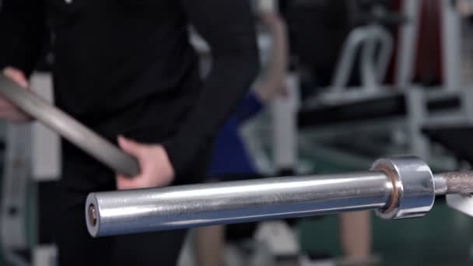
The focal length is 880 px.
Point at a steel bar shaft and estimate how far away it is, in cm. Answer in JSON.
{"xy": [233, 201], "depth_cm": 106.2}
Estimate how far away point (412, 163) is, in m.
1.12
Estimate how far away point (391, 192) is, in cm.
111.2
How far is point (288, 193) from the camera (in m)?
1.08
